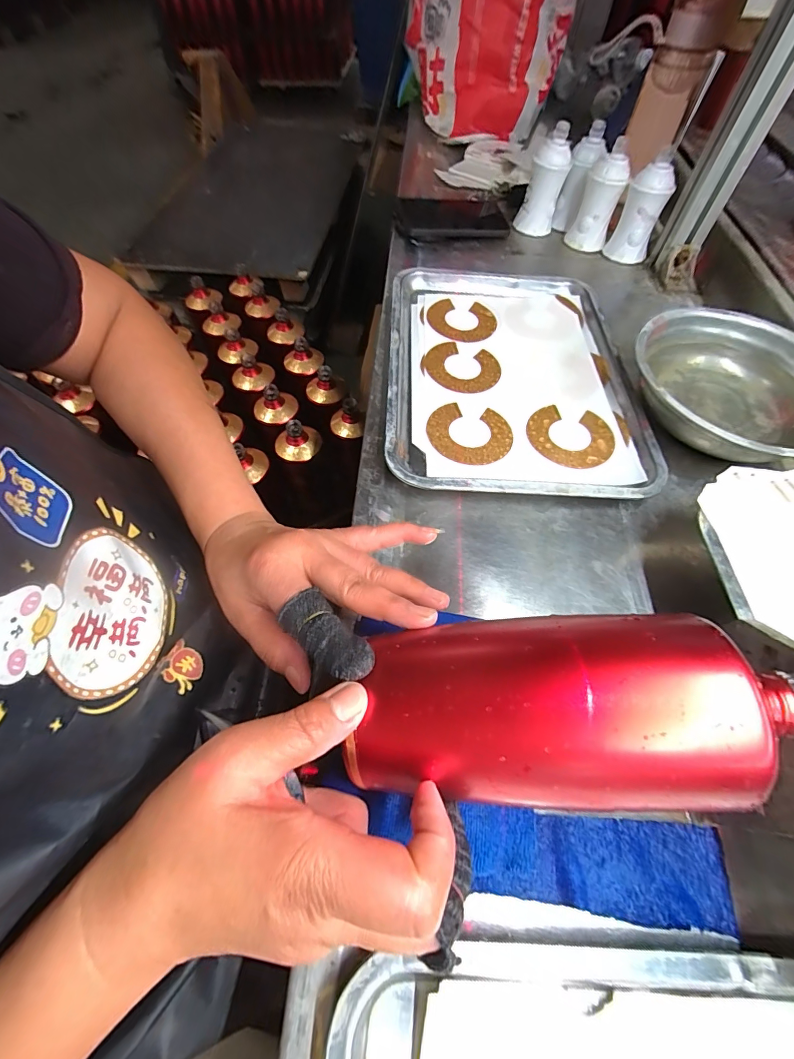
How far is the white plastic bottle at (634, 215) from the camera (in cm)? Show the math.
Endpoints: (669, 150), (619, 264)
Actual size ≈ 17.2 cm
Size in the image = √((669 - 619)² + (264 - 150)²) = 124 px
Focal length ≈ 400 px
Depth = focal length · actual size / size in the image = 400 · 17.2 / 124 = 55.5 cm
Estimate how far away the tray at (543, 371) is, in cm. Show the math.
Endpoints: (384, 459), (664, 459)
Actual size ≈ 30.3 cm
Size in the image = 664 - 384 = 280 px
Depth = focal length · actual size / size in the image = 400 · 30.3 / 280 = 43.3 cm
